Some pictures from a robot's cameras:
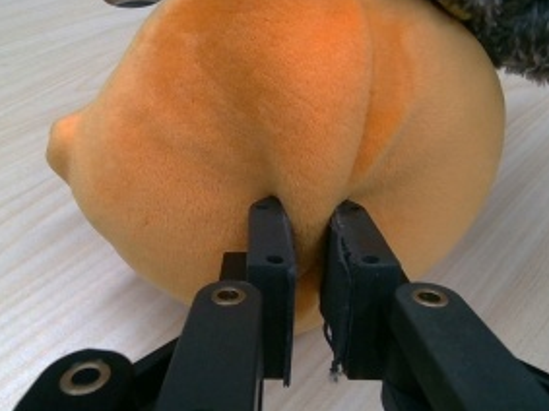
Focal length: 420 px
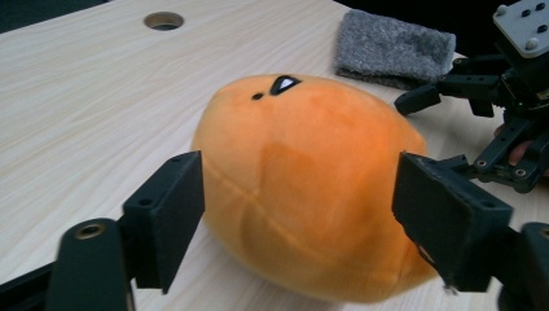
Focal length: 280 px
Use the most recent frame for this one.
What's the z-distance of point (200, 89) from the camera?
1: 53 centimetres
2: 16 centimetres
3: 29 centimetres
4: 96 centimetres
3

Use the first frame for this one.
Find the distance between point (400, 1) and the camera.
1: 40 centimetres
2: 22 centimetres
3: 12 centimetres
3

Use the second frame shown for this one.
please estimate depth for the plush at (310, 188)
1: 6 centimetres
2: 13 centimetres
2

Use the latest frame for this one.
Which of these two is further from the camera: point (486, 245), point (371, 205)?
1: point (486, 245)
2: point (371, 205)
2

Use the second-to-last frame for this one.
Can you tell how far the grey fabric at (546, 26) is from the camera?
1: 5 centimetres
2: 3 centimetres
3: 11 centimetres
3

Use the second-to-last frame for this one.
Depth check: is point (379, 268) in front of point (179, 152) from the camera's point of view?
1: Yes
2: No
1

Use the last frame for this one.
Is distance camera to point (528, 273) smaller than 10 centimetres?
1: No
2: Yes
2

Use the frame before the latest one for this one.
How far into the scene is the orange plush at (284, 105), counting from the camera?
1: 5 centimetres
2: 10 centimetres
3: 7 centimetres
2

